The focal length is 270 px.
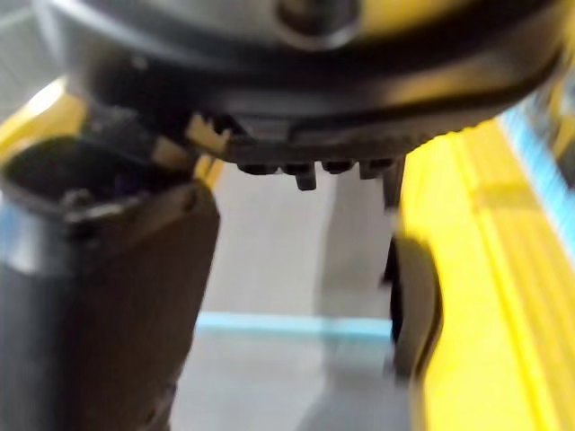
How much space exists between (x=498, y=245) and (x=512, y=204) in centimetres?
4.5

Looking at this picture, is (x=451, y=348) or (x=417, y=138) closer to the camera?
(x=417, y=138)

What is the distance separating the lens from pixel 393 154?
0.080 m

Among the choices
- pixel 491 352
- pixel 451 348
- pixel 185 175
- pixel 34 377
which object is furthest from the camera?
pixel 451 348

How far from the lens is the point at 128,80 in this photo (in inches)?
1.91

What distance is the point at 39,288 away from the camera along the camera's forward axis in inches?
1.57

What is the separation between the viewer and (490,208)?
0.707ft

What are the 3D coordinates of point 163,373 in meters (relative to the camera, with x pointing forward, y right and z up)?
(0.067, -0.032, -0.038)

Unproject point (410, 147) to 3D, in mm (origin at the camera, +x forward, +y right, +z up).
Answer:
(76, 33, 20)

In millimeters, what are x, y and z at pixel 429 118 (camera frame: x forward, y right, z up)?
(59, 30, 22)

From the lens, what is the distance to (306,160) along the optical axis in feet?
0.266

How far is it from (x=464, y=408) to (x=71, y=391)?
10.33 inches

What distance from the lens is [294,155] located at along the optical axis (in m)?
0.078

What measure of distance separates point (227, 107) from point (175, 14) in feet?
0.052

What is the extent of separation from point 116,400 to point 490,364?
0.716 feet

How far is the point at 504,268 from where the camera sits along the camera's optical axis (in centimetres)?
18.2

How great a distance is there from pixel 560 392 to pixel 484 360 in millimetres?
55

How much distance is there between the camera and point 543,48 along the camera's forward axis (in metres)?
0.049

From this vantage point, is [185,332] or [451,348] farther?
[451,348]

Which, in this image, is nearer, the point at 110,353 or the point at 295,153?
the point at 110,353

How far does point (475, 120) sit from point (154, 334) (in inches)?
3.41

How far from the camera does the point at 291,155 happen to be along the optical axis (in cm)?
7.8

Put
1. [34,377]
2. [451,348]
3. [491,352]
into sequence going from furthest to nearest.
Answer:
1. [451,348]
2. [491,352]
3. [34,377]
